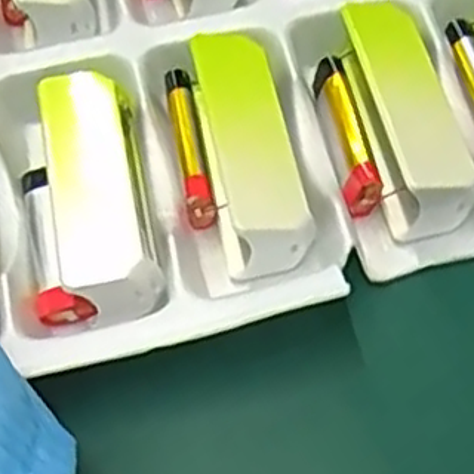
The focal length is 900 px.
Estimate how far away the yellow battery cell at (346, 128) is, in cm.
29.1
